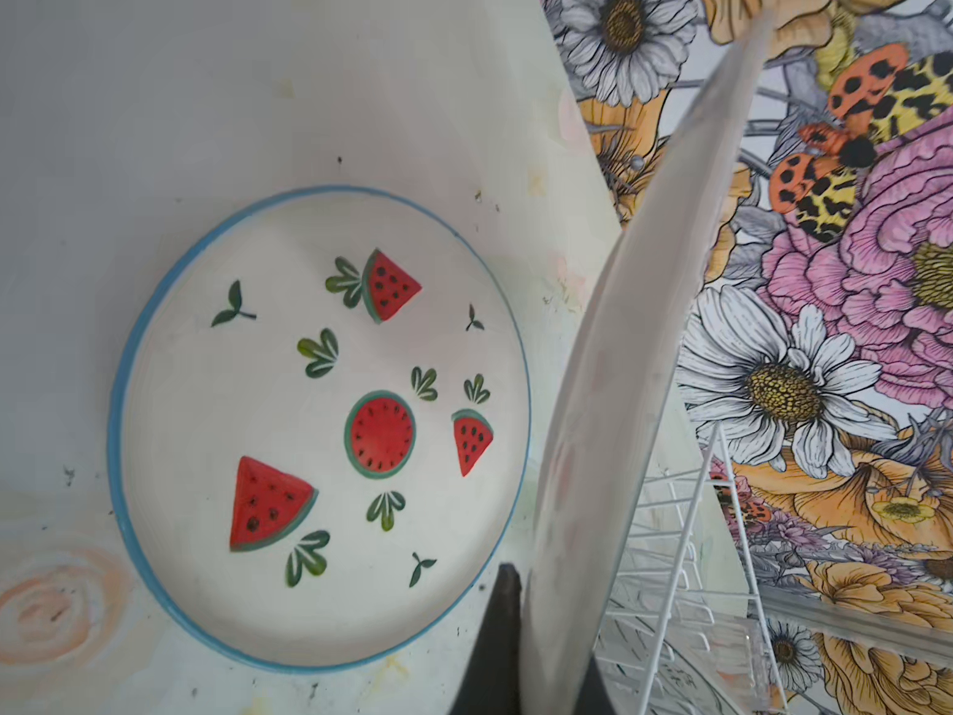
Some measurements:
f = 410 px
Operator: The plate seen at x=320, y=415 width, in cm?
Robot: The estimated width of the plate seen at x=320, y=415 is 20.6 cm.
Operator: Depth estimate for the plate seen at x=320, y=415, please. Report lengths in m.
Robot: From the viewpoint of this photo, the plate seen at x=320, y=415 is 0.189 m away.
